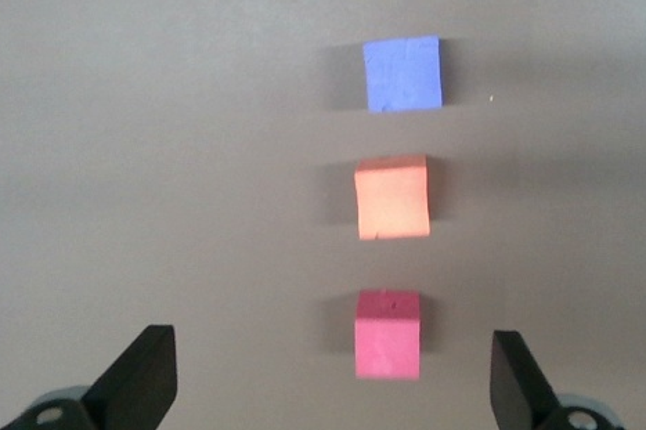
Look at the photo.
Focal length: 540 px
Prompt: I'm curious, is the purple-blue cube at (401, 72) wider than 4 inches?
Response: no

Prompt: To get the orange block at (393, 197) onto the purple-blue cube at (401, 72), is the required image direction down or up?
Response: up

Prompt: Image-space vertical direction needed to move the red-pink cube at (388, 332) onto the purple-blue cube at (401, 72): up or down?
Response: up

